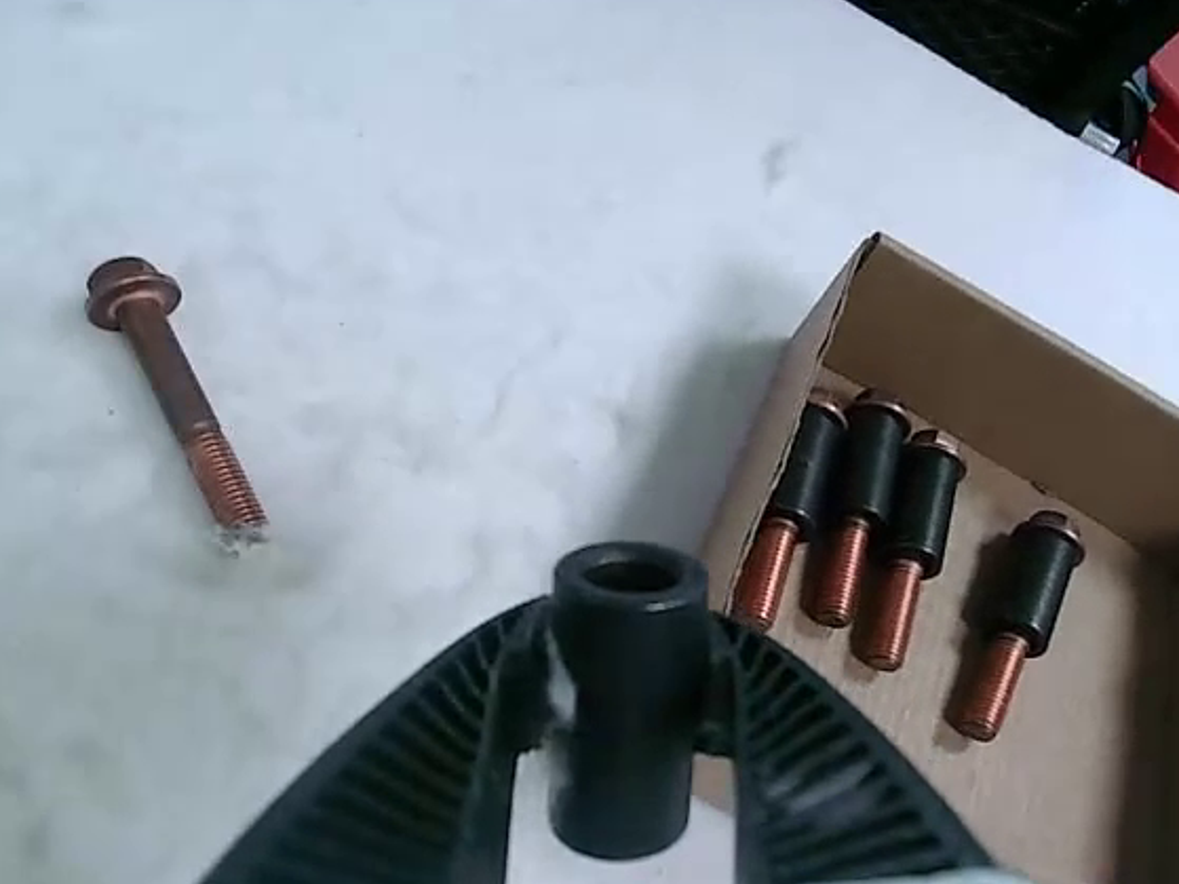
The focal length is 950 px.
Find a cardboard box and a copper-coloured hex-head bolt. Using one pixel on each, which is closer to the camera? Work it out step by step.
Cardboard box: at (1152, 771), depth ≈ 27.4 cm
Copper-coloured hex-head bolt: at (131, 296), depth ≈ 22.9 cm
Comparison: 22.9 < 27.4
Answer: copper-coloured hex-head bolt
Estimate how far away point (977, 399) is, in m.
0.288
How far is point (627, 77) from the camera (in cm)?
35.6
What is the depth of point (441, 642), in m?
0.223
